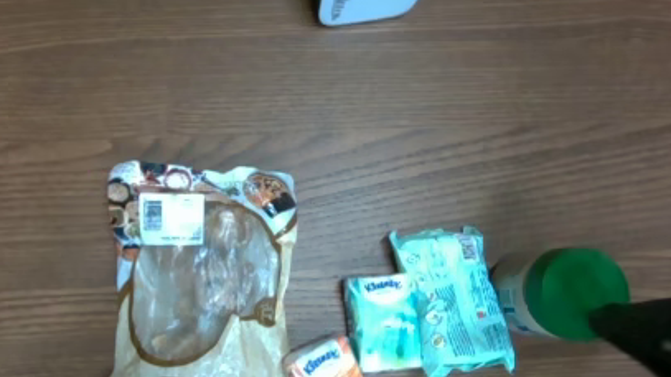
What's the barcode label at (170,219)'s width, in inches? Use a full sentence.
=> To fit around the barcode label at (170,219), the fingers should spread 1.9 inches.
